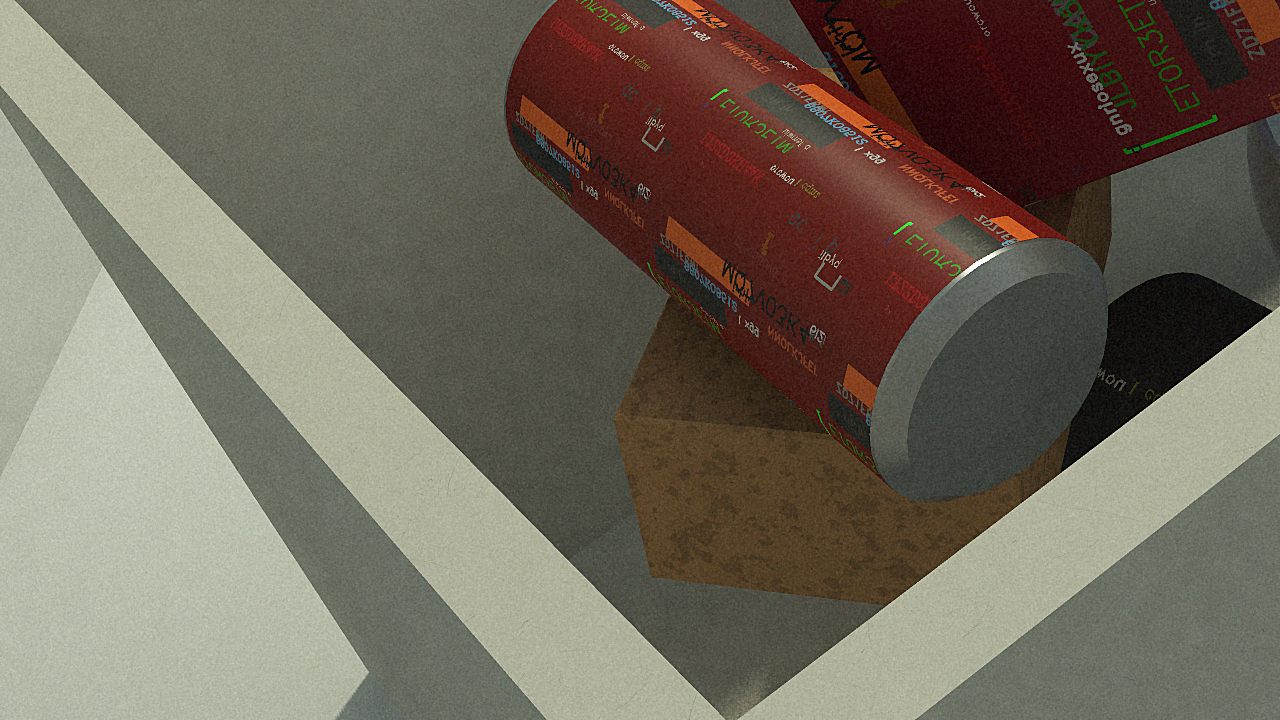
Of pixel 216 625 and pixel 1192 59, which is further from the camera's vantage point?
pixel 216 625

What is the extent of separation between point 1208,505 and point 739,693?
0.300 m

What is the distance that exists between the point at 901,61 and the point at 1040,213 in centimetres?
4.8

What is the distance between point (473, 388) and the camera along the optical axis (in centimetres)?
50.7

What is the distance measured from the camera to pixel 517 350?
509 millimetres

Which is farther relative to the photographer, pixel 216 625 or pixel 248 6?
pixel 216 625

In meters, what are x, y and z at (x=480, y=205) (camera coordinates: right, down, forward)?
(-0.039, -0.038, 0.485)

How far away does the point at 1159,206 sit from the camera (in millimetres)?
576

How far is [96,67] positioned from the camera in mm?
420

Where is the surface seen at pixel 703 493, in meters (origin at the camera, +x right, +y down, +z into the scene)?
(0.013, 0.027, 0.397)

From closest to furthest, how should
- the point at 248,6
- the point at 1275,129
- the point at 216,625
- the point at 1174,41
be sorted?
1. the point at 1174,41
2. the point at 248,6
3. the point at 1275,129
4. the point at 216,625

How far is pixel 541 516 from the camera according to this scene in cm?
53.7

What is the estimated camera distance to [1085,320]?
1.121 ft

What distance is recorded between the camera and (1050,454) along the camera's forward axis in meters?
0.406

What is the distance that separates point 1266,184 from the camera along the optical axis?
0.445 metres

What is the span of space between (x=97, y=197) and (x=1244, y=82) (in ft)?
0.682

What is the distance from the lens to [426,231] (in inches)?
18.89

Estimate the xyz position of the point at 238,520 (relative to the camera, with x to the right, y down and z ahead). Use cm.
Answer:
(-12.6, 5.0, 61.6)

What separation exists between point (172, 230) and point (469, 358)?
0.195m

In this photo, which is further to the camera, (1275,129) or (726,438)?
(1275,129)

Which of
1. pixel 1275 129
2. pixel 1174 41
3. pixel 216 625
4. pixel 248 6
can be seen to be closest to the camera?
pixel 1174 41

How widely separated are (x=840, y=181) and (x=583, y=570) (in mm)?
222

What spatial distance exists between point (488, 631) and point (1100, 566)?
6.8cm
